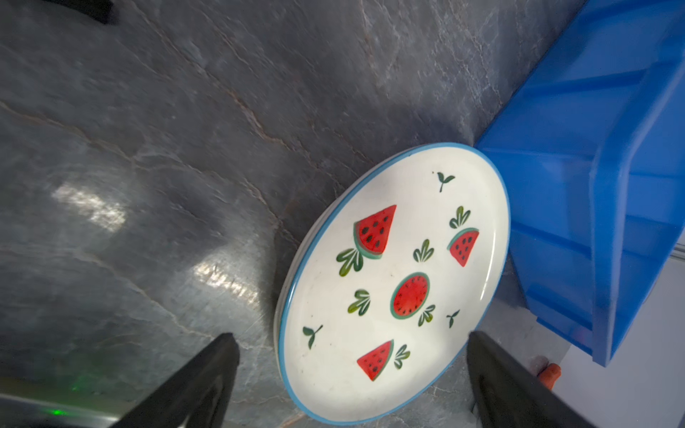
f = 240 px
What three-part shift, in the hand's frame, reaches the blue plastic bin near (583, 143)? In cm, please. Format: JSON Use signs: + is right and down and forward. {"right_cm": 14.9, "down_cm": -5.5, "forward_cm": 8.8}
